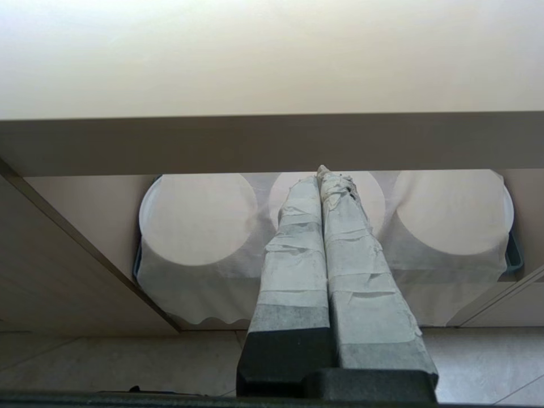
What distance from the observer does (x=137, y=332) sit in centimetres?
105.8

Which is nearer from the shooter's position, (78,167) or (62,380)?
(78,167)

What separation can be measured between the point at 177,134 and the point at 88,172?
0.489 feet

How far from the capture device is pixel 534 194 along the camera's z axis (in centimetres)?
67.4

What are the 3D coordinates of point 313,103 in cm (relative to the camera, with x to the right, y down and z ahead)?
(3.8, -9.2, 33.2)

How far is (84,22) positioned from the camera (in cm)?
41.6

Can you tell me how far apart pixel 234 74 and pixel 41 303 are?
74.9 centimetres

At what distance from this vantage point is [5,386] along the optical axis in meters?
1.07

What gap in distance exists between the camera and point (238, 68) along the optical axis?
0.36m

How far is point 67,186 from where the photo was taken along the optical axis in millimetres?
537

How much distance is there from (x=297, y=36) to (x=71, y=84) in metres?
0.23

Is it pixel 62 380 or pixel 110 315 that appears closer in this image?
pixel 110 315

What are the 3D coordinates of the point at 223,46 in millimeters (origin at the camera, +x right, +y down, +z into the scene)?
(-50, -165, 384)

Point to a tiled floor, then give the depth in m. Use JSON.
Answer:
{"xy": [538, 363], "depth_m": 1.019}

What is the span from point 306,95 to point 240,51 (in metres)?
0.09

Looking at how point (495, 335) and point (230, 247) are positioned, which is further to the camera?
point (495, 335)

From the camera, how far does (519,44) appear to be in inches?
14.25

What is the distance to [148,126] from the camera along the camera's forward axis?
13.51 inches
